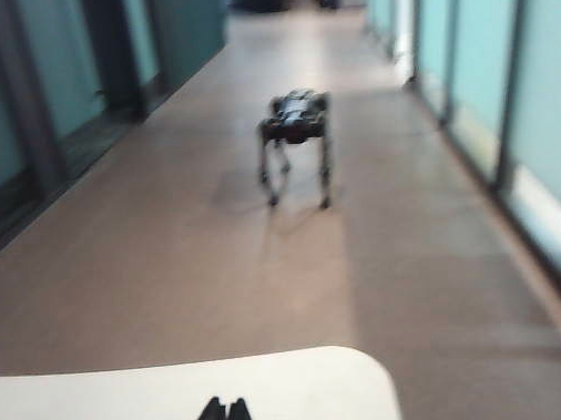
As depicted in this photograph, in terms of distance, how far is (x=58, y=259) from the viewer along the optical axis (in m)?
2.248

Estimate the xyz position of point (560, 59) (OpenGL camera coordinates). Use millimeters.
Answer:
(951, 512, -1743)

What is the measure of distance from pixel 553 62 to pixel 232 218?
1.470 m

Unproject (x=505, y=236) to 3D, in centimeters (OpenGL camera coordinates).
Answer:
(92.6, -11.0, -209.2)

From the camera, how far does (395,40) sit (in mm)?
4359

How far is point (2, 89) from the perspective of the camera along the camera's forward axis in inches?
103.88

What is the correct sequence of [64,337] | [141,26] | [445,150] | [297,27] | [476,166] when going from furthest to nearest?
[297,27], [141,26], [445,150], [476,166], [64,337]

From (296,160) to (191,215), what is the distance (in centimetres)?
84.0

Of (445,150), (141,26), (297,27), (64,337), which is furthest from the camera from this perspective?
(297,27)

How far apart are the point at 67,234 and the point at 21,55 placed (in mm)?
1111

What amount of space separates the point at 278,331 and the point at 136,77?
3024mm

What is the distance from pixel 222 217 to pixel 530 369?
4.924 ft

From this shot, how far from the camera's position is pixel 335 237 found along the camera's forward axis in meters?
2.197

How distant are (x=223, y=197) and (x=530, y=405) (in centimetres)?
175.5

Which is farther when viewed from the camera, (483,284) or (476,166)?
(476,166)

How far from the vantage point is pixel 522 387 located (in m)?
1.375

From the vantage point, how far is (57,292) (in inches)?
79.40

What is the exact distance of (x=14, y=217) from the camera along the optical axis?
8.427 ft

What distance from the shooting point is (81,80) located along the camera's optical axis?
3.609m

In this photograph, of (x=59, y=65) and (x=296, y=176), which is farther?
(x=59, y=65)

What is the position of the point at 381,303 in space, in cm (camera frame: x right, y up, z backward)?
(35.5, -32.7, -176.0)

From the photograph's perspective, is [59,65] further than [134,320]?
Yes

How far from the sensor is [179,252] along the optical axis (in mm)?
2213
